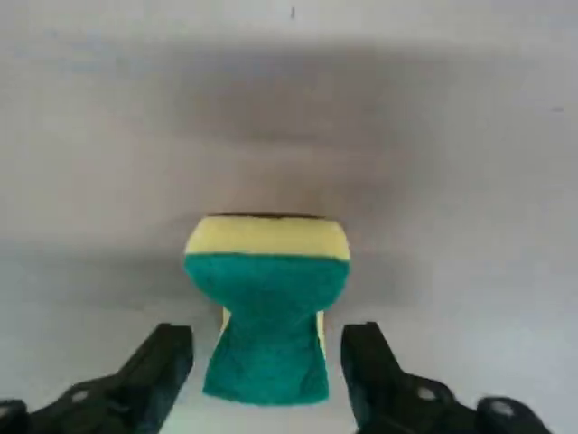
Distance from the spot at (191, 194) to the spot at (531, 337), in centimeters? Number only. 20.5
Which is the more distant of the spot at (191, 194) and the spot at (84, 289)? spot at (84, 289)
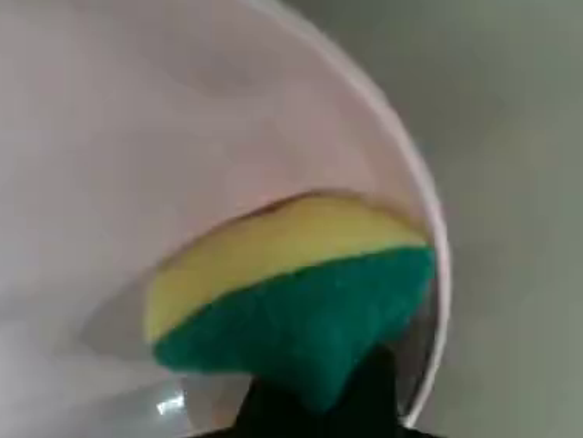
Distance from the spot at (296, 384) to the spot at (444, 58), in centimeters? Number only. 8.6
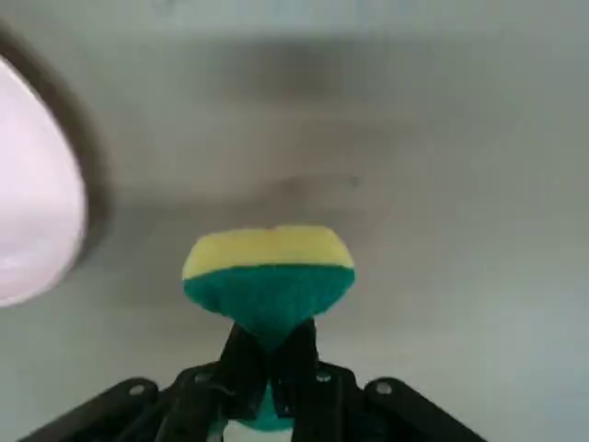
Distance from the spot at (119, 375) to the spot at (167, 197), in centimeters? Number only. 19.3
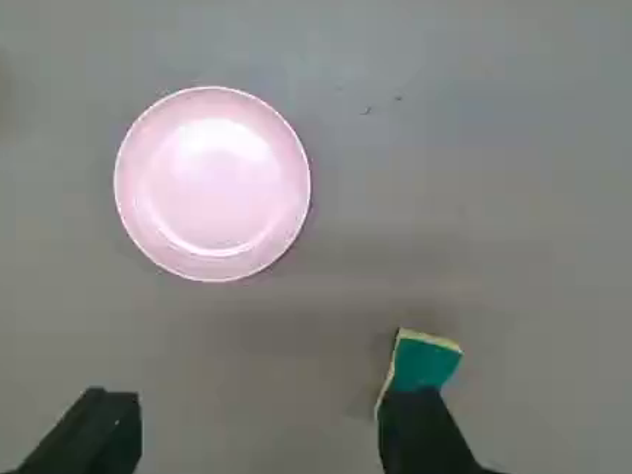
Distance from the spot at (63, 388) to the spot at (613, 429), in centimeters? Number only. 62.0
